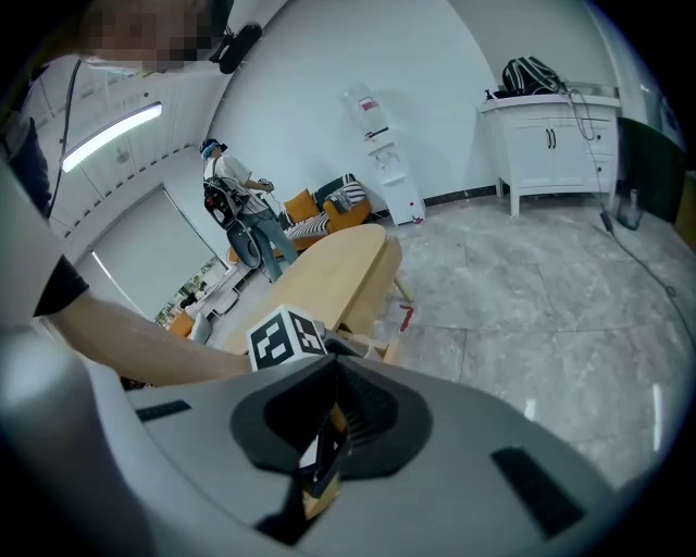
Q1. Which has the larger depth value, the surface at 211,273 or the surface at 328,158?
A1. the surface at 211,273

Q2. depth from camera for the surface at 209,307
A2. about 2.23 metres

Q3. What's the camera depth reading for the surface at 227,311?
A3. about 2.21 metres

